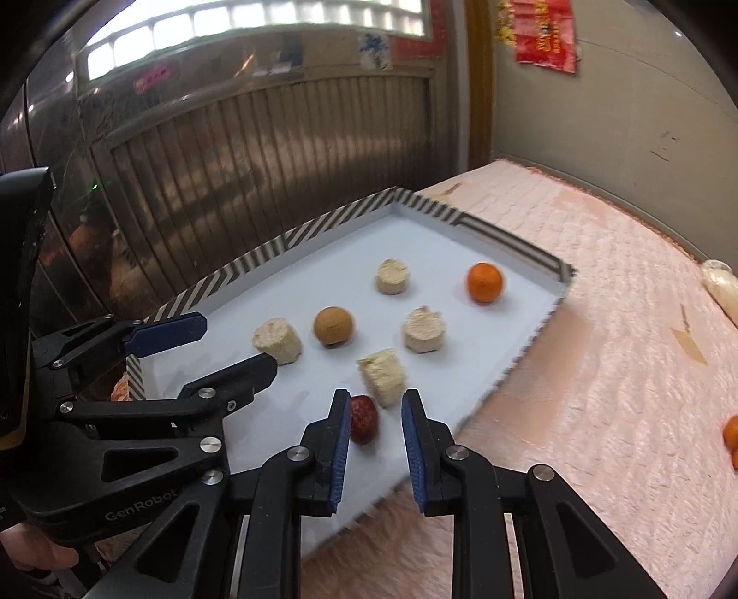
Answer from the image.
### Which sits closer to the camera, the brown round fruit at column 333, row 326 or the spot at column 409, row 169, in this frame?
The brown round fruit at column 333, row 326

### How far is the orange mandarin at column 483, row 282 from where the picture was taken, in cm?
About 20.4 centimetres

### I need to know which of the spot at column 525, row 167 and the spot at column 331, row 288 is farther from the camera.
The spot at column 525, row 167

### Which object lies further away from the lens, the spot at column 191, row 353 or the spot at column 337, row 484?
The spot at column 191, row 353

